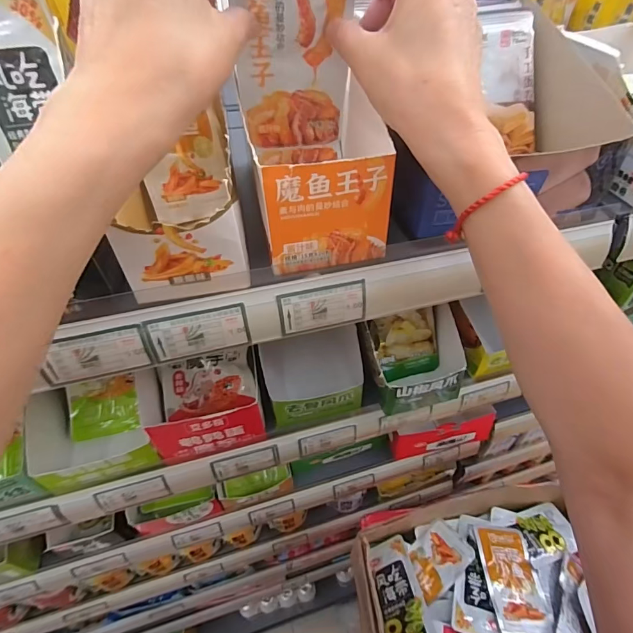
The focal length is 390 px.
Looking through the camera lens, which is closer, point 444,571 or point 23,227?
point 23,227

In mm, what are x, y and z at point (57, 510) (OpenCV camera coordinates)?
(-239, 180, 385)

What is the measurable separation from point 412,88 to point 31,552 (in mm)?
631

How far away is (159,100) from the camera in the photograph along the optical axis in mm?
166

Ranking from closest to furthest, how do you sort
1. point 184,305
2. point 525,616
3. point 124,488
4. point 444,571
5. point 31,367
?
point 31,367 → point 184,305 → point 124,488 → point 525,616 → point 444,571

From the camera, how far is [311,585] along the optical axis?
105.1 cm

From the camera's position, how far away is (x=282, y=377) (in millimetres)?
449

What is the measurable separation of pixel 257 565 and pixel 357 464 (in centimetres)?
42.5

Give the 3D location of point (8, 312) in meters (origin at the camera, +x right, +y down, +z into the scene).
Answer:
(-0.115, -0.002, 0.153)

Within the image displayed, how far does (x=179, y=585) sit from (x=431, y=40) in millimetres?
816

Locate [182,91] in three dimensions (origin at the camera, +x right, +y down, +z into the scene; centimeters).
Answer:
(-5.8, -9.9, 17.1)

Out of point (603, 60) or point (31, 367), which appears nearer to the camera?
point (31, 367)

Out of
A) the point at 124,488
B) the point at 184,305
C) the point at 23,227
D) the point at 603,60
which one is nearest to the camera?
the point at 23,227

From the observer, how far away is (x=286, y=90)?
28.0 cm

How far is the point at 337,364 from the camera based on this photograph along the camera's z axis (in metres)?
0.46

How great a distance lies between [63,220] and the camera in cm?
15.5

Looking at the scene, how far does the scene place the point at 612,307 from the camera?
0.652 ft

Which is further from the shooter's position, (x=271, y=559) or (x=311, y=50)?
(x=271, y=559)

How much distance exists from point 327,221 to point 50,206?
145 millimetres

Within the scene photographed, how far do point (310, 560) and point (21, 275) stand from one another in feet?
2.95

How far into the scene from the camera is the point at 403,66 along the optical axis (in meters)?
0.19

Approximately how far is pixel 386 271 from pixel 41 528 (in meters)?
0.40

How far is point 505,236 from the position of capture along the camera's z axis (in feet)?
0.63
